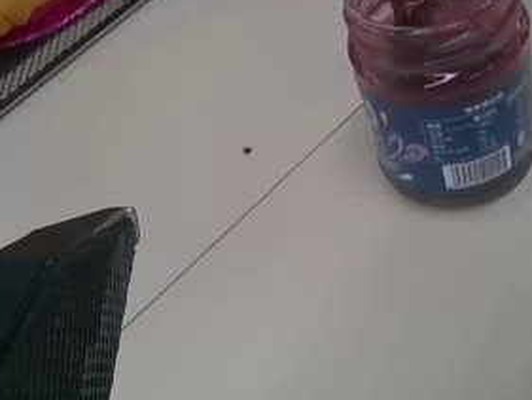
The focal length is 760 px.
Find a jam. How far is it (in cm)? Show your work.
Location: (443, 80)
Opposite edges: (361, 91), (531, 60)
Apparent size = √((531 − 361)² + (91 − 60)²) = 173 px
Physical size ≈ 5.3 cm
Distance from the camera = focal length × physical size / apparent size = 760 × 5.3 / 173 = 23.3 cm
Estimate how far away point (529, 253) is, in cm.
24.8
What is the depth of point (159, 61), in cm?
37.1
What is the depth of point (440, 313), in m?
0.24
